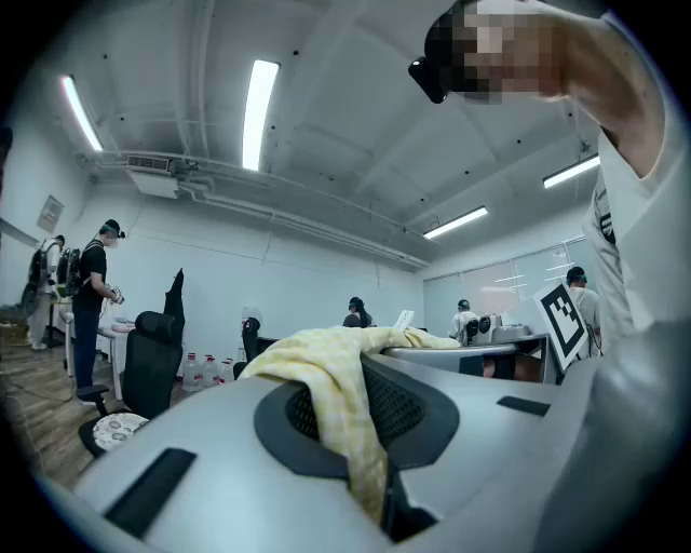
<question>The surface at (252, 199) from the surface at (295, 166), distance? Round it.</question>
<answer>Roughly 0.9 m</answer>
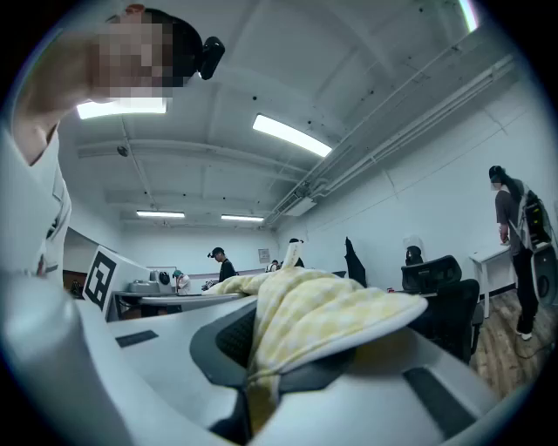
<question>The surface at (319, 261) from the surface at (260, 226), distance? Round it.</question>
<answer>Roughly 2.5 m</answer>
